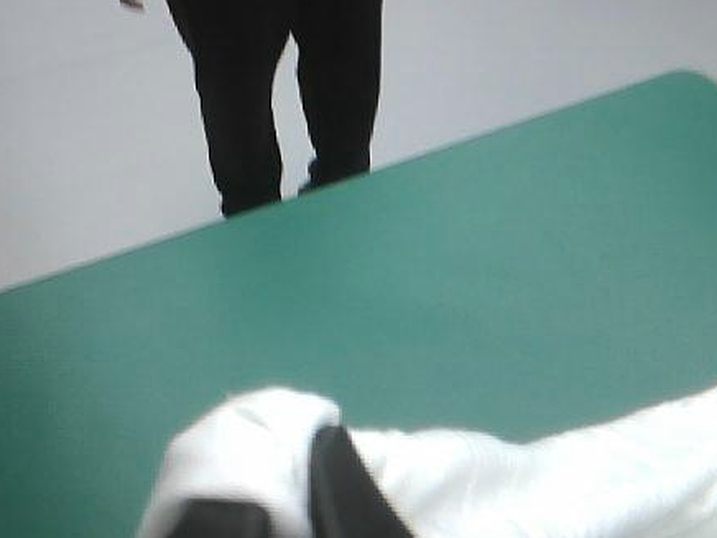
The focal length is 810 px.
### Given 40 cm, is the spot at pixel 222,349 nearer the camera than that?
no

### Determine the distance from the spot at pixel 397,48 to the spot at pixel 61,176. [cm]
103.5

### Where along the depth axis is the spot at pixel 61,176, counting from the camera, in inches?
82.5

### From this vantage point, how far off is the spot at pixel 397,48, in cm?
242.0

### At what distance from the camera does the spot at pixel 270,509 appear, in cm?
9.2

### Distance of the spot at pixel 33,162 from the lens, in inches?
84.2

